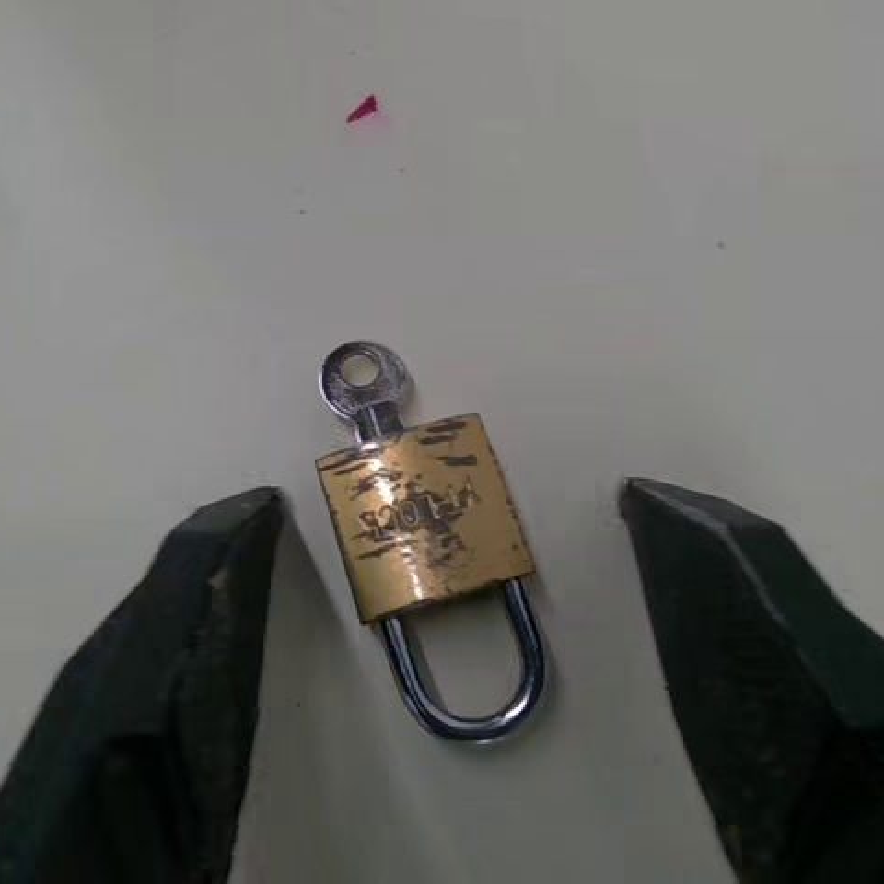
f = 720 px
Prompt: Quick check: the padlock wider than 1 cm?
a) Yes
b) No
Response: a

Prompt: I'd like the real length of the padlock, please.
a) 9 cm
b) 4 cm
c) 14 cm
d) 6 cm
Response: d

